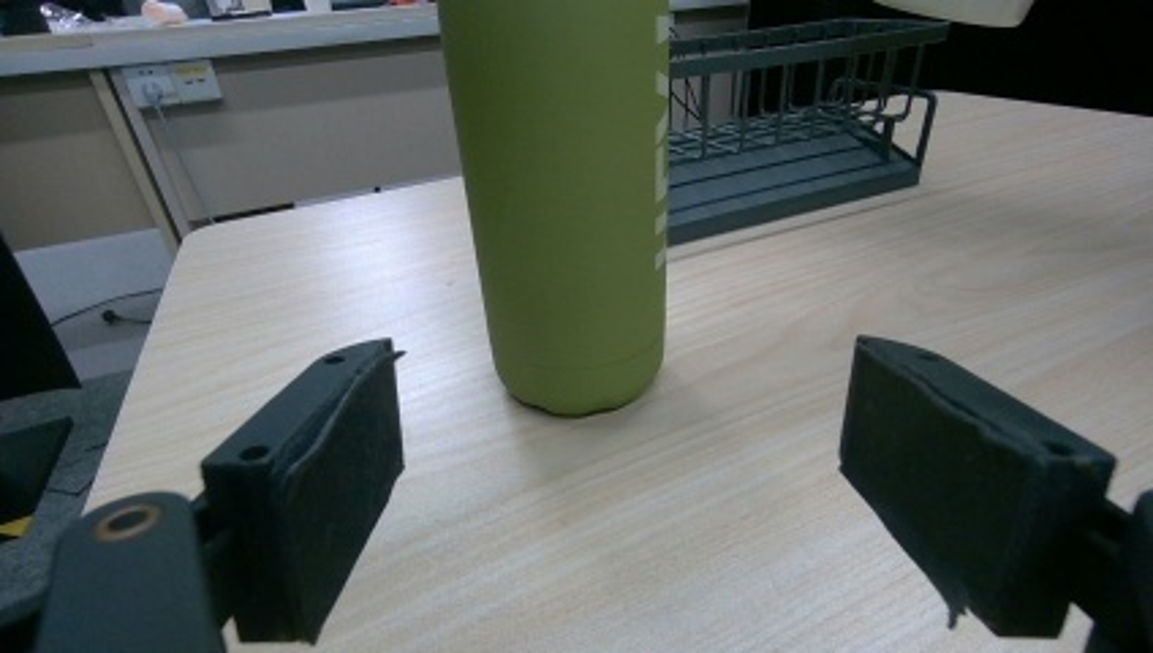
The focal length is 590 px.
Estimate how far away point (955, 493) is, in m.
0.07
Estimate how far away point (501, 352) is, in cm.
23.0
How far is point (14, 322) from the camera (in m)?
1.02
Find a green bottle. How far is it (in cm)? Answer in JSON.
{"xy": [553, 61], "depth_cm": 16.1}
